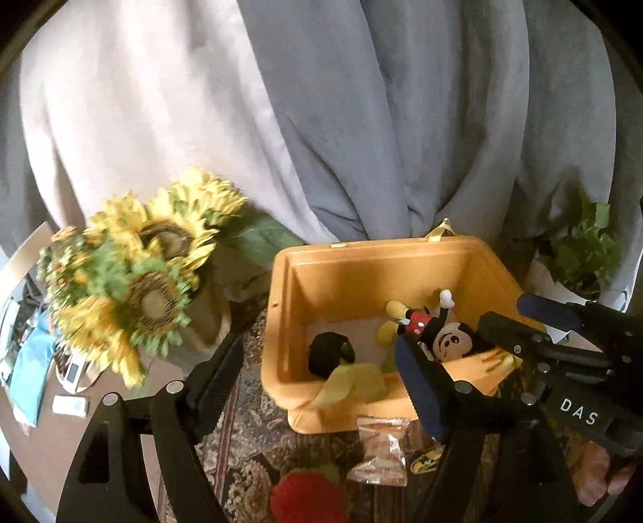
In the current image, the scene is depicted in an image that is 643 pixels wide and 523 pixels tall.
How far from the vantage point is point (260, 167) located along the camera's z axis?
0.29m

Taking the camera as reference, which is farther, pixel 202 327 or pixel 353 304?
pixel 353 304

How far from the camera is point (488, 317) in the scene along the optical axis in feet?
0.41

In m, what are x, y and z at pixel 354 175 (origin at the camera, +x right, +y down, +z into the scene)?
(0.044, -0.120, 0.282)

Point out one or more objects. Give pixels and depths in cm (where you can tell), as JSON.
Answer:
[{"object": "clear snack packet", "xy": [382, 447]}, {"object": "orange plastic bin", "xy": [374, 258], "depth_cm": 31.0}, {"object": "yellow cloth", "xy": [354, 382], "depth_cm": 16.4}, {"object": "Mickey Mouse plush", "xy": [438, 330], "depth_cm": 30.1}]

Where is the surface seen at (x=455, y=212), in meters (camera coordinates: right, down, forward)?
(0.187, -0.082, 0.291)

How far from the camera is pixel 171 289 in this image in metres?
0.16

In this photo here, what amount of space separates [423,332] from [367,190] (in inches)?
7.99

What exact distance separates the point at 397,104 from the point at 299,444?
16.34 inches

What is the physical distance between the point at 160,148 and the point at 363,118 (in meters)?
0.28

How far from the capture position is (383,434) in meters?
0.23

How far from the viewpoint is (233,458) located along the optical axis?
23.4 cm

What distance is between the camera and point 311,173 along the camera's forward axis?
1.173 feet

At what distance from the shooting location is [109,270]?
14.7 cm

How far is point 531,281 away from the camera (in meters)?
0.27

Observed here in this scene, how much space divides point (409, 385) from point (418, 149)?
270 mm

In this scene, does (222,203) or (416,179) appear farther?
(416,179)

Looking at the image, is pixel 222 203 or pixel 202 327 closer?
pixel 222 203
